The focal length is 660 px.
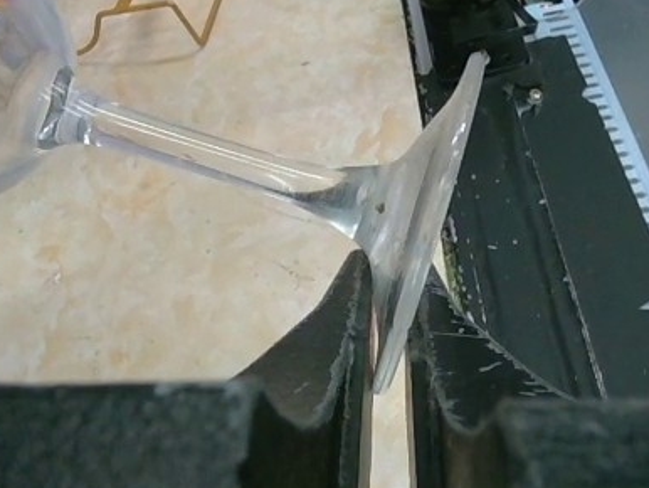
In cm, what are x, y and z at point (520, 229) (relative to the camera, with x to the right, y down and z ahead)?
(11.9, -0.9, 39.0)

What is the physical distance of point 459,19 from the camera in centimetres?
47.6

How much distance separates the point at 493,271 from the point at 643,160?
0.395 ft

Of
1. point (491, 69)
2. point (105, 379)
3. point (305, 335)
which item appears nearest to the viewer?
point (305, 335)

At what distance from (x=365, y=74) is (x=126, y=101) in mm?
205

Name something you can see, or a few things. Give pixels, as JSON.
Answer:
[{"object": "stem", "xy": [179, 145]}]

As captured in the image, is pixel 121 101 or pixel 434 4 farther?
pixel 121 101

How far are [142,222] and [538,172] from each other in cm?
27.6

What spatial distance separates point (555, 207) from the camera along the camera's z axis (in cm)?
38.7

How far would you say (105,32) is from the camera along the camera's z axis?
0.624m

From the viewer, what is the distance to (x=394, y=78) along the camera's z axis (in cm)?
49.3

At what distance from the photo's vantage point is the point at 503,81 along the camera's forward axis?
45.1 centimetres

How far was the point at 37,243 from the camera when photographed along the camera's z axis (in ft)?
1.622

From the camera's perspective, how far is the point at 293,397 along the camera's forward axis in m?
0.076

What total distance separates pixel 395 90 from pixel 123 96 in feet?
0.776

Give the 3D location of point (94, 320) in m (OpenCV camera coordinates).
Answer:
(-0.147, 0.048, 0.443)

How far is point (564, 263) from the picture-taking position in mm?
367

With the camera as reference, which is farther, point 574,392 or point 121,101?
point 121,101
